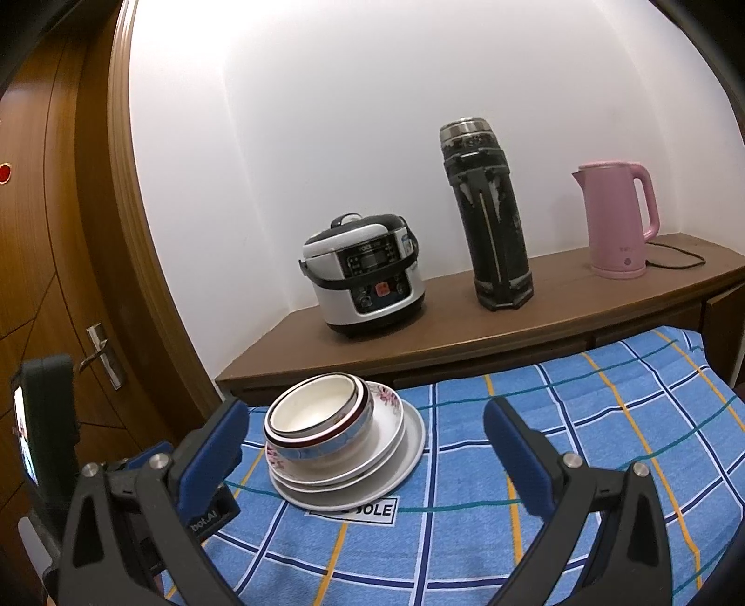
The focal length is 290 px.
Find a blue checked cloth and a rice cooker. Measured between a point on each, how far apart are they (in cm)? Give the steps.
Blue checked cloth: at (482, 533), depth: about 17.3 cm
Rice cooker: at (361, 268), depth: about 46.9 cm
Gap across the image: about 28.3 cm
Depth gap = 46.9 - 17.3 = 29.6 cm
Straight-line distance = sqrt(gap across the image^2 + depth gap^2) = sqrt(28.3^2 + 29.6^2) = 41.0 cm
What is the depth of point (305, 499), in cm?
25.6
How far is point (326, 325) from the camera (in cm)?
66.6
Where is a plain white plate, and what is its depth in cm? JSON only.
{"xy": [407, 455], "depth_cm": 29.3}
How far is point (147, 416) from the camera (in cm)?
51.7
